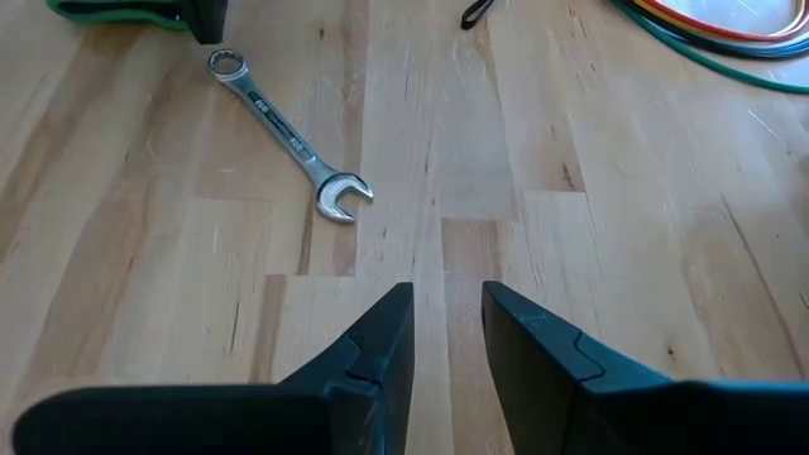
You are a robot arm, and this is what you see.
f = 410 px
left/right + up/down from the gripper's centerline to the wrench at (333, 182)
=> left 0.053 m / up 0.001 m
Tell me whether the jaws would still fall short of the wrench once pushed 0.2 m along their axis. (yes/no)
=> no
